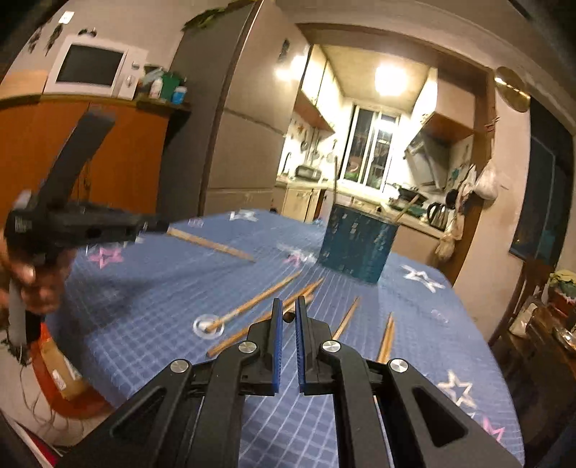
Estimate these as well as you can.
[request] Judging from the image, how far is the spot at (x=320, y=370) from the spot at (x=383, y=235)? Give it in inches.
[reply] 15.1 in
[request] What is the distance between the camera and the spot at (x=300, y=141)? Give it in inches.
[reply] 116.4 in
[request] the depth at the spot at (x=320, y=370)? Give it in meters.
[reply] 0.068 m
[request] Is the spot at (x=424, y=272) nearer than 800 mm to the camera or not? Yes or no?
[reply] Yes
